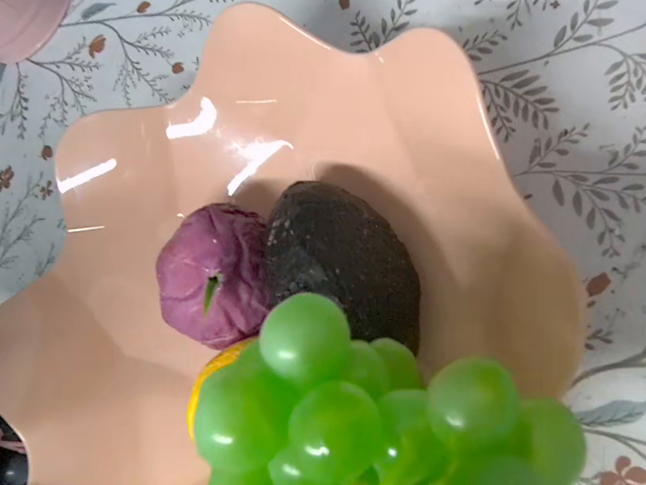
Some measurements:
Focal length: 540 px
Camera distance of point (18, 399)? 261 millimetres
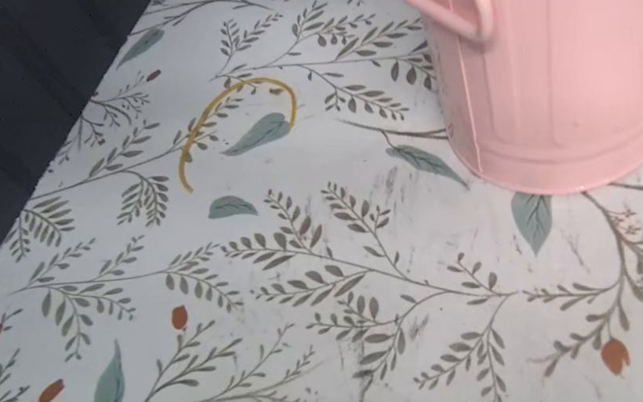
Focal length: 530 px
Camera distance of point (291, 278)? 204 millimetres
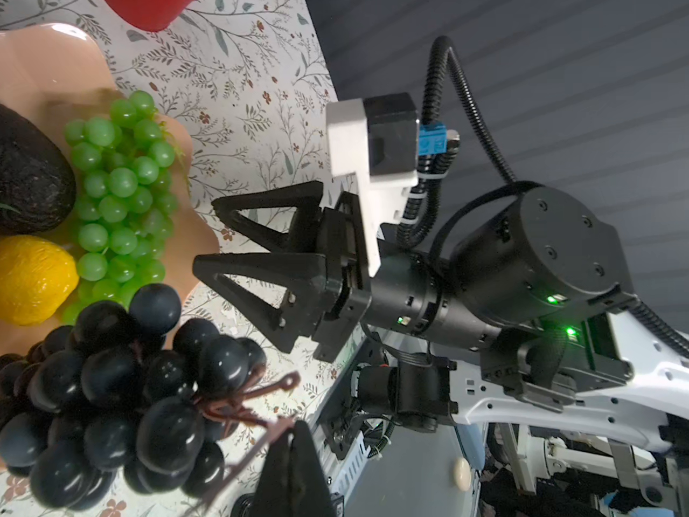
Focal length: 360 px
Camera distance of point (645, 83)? 555 millimetres
